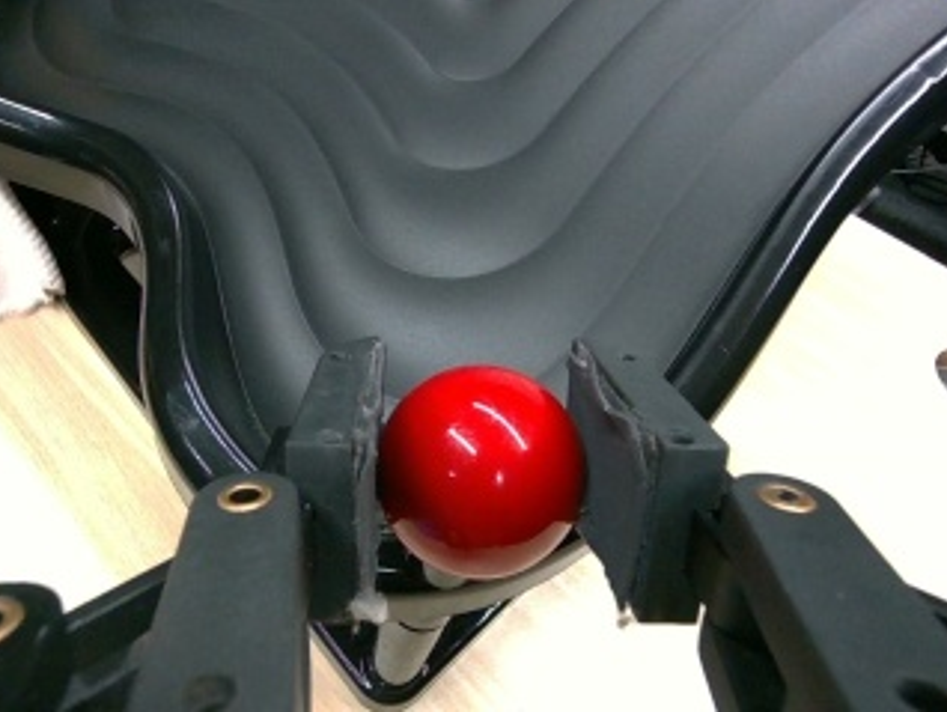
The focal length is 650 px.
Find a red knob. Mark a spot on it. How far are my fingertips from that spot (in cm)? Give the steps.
Where the fingertips would meet: pixel (470, 391), depth ≈ 11.2 cm
Red knob: pixel (480, 469), depth ≈ 9.0 cm
Ahead = object depth − fingertip depth = 9.0 − 11.2 = -2.2 cm
Right of the fingertips ≈ 0.0 cm
Down from the fingertips ≈ 0.9 cm
Straight-line distance = √(ahead² + right² + down²) = √((-2.2)² + 0.0² + 0.9²) = 2.4 cm
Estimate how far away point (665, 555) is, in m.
0.078
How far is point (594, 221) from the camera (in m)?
0.152
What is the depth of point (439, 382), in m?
0.100
